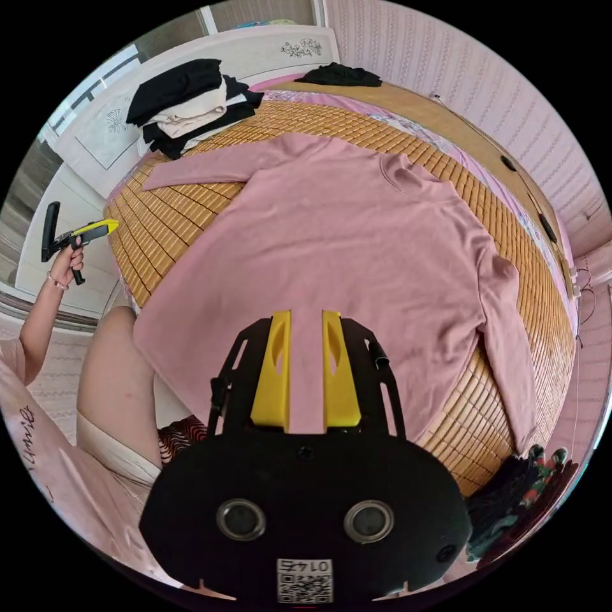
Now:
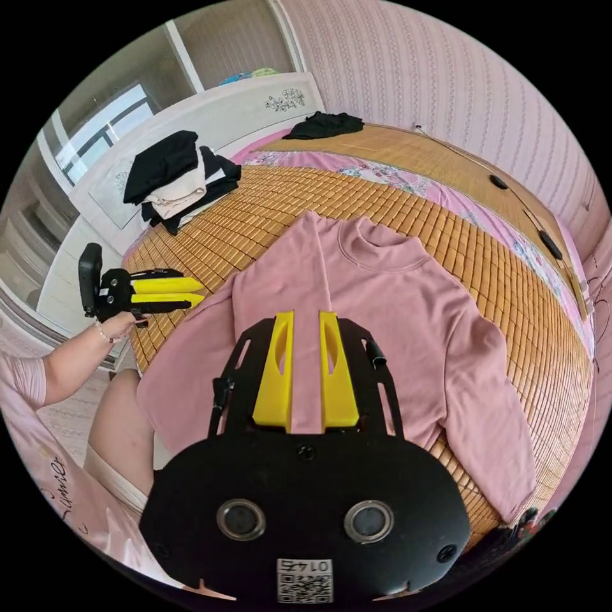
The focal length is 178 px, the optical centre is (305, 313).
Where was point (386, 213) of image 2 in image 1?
[418, 158]
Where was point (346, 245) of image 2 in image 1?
[389, 173]
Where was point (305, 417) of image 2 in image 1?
[370, 323]
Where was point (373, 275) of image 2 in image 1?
[415, 202]
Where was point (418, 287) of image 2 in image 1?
[452, 221]
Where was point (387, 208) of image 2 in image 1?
[418, 154]
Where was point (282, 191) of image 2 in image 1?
[308, 121]
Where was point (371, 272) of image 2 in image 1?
[414, 199]
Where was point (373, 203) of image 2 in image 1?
[405, 147]
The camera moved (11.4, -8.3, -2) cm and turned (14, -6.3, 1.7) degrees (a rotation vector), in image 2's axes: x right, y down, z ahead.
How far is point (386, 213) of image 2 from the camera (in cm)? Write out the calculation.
In image 1: (418, 158)
Lens distortion: too large to triangulate
Depth by eye ≈ 37.8 cm
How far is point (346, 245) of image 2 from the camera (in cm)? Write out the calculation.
In image 1: (389, 173)
Lens distortion: too large to triangulate
Depth by eye ≈ 33.7 cm
